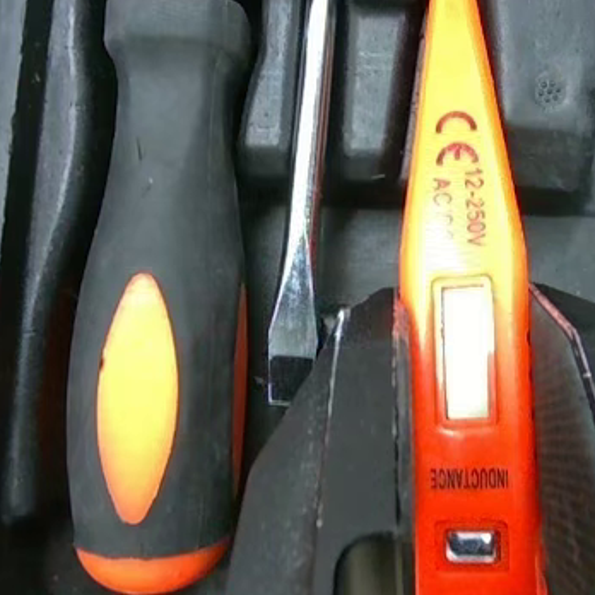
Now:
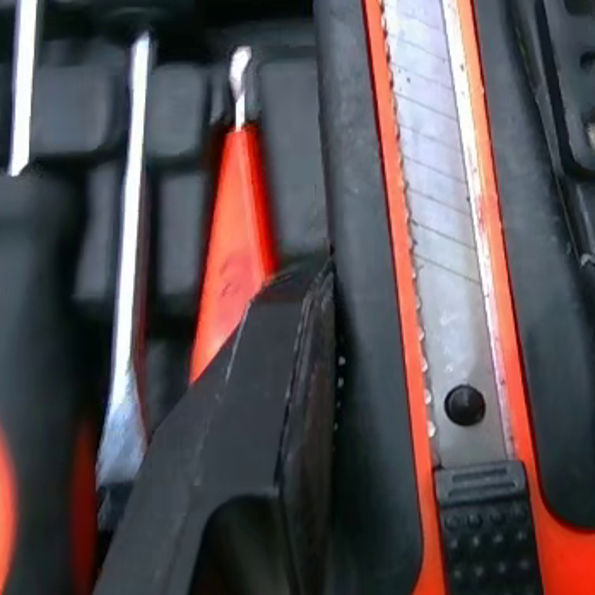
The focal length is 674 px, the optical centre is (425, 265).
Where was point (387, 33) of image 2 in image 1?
out of view
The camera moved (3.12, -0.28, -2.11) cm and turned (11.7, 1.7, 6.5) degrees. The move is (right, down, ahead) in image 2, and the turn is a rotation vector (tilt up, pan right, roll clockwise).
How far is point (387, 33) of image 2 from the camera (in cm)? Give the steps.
Same point in image 1: out of view, so can't triangulate
Estimated depth ≈ 10.7 cm
